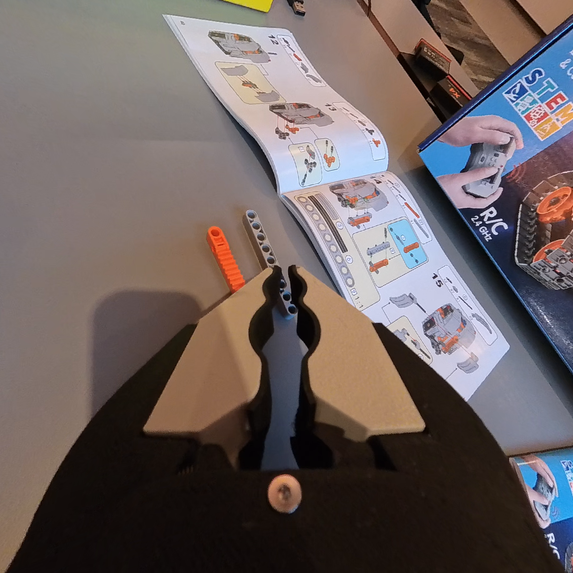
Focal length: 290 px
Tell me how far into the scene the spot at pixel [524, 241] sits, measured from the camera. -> about 22.3 centimetres
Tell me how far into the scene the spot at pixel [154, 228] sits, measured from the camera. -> about 15.9 centimetres
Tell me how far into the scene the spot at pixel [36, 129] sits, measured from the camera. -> about 15.6 centimetres
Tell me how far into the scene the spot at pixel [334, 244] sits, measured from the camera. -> about 19.3 centimetres
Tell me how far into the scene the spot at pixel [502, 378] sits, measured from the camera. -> about 21.6 centimetres
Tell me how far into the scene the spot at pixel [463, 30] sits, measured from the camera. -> about 334.7 centimetres
